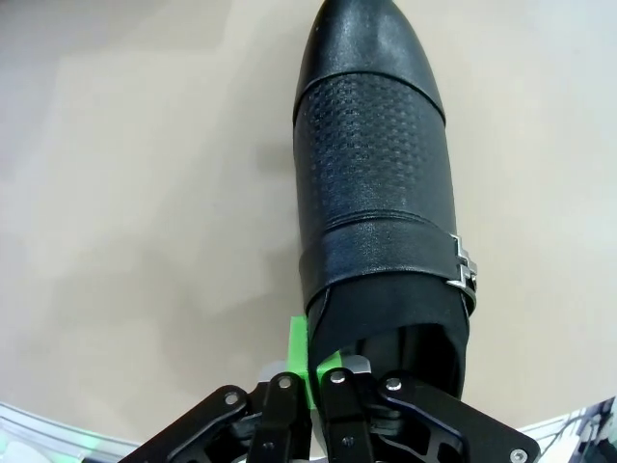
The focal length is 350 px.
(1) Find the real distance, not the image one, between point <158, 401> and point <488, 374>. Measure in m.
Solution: My estimate is 0.245 meters.
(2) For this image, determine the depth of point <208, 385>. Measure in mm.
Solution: About 215 millimeters.
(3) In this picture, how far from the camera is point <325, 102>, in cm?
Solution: I'd say 14.5 centimeters.
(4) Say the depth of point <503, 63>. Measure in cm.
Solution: The camera is 19.6 centimeters from point <503, 63>.
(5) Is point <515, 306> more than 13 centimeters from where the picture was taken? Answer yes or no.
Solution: yes
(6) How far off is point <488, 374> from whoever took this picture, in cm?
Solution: Somewhere near 23.2 centimeters.
